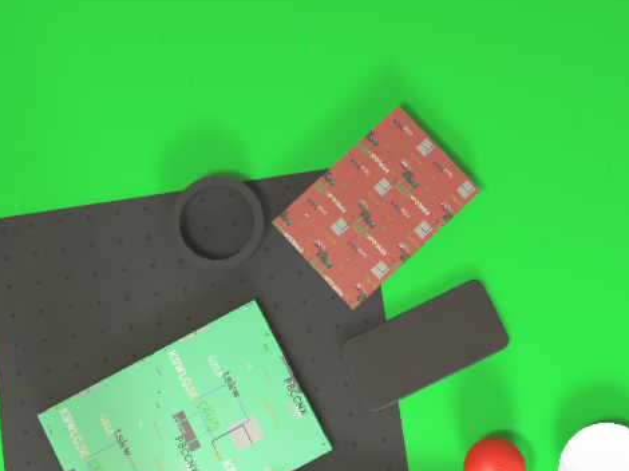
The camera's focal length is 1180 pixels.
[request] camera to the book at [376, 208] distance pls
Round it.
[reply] ~46 inches.
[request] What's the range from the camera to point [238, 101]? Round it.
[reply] ~48 inches.
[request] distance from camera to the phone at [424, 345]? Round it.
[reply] ~46 inches.
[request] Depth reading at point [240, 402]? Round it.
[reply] ~46 inches.
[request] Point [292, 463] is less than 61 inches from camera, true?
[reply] Yes.
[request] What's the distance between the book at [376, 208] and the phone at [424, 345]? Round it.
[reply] ~6 inches.
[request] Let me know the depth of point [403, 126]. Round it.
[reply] ~47 inches.
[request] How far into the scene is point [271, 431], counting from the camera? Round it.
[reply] ~46 inches.
